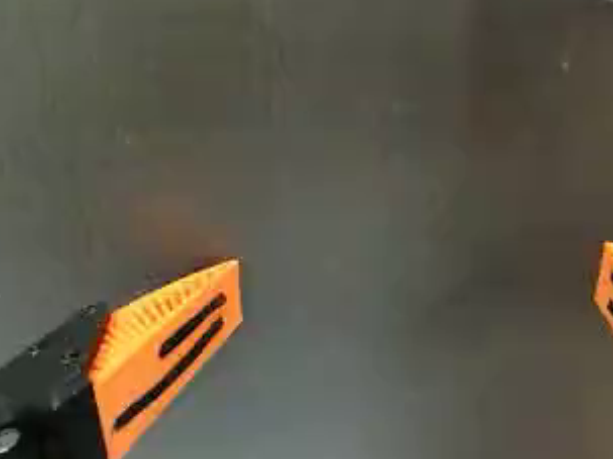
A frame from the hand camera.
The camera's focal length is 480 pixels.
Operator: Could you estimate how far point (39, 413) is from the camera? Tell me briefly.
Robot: Maybe 12cm.
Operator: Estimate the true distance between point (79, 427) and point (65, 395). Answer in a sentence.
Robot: I get 1cm.
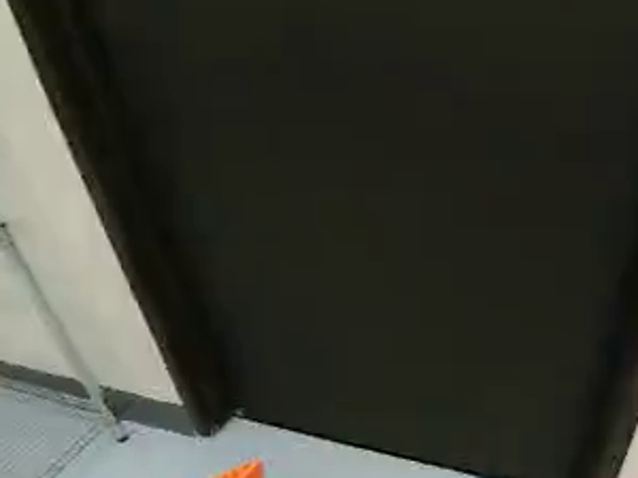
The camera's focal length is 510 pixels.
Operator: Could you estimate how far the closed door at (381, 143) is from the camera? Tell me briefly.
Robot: Maybe 80cm.
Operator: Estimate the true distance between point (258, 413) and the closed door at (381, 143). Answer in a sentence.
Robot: I get 77cm.
